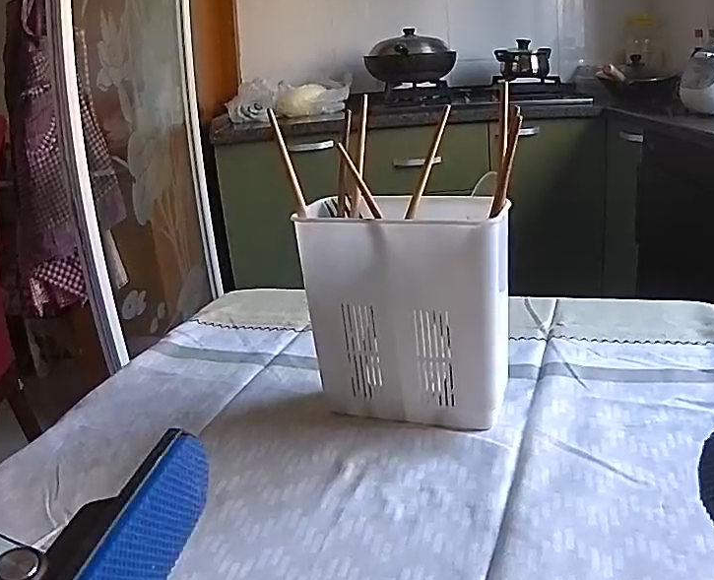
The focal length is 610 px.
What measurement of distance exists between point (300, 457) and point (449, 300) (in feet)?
0.500

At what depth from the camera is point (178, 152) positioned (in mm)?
1618

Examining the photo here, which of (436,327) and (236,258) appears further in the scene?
(236,258)

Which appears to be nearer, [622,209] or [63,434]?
[63,434]

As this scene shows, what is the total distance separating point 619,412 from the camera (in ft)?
1.345

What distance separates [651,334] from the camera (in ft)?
1.687

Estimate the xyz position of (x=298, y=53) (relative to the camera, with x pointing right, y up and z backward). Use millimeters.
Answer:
(-245, 911, -2234)

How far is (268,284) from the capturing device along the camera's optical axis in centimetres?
201.6

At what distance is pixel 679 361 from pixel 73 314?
143.4 centimetres

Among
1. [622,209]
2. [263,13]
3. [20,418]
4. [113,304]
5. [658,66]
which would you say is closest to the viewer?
[113,304]

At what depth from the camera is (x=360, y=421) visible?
45.0 centimetres

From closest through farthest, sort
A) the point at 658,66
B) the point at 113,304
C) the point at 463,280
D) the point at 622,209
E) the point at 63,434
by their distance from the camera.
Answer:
the point at 463,280 → the point at 63,434 → the point at 113,304 → the point at 622,209 → the point at 658,66

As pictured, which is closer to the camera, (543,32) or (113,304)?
(113,304)

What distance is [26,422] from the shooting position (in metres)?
1.350

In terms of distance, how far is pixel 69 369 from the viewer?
84.40 inches

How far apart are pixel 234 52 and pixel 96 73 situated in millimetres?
1267

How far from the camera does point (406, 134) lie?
1.821 metres

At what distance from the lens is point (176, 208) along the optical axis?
5.163ft

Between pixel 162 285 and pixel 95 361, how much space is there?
1.116 feet

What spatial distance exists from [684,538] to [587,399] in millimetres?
158

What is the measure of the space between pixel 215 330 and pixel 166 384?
0.111m

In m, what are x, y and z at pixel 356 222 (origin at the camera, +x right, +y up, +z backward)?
(-0.001, 0.043, -0.388)

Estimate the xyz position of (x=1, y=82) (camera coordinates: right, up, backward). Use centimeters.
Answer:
(-164.3, 90.0, -229.0)
